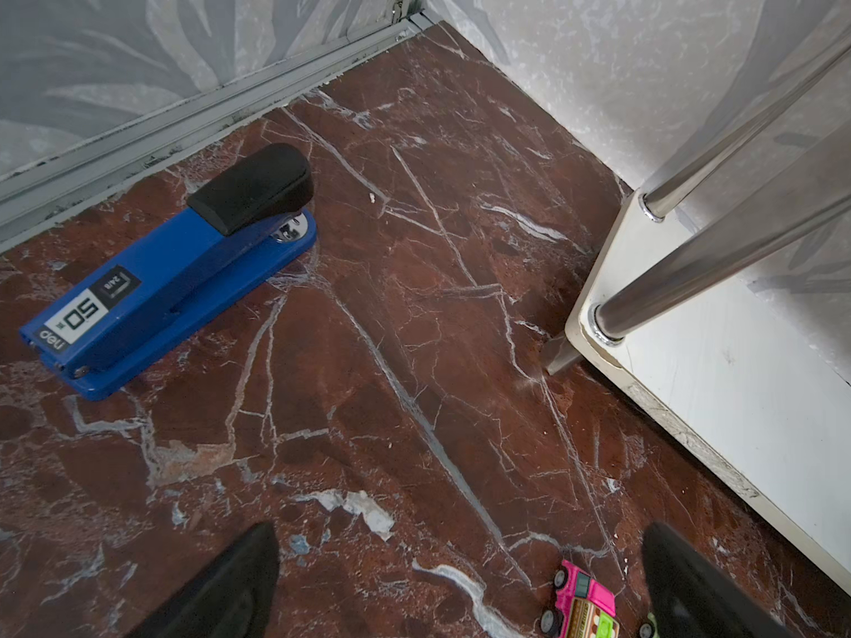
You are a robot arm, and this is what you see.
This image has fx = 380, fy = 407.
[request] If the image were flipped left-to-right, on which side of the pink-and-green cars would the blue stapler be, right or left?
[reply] right
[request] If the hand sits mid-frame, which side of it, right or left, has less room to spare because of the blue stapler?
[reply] left
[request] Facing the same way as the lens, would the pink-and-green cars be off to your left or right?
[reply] right
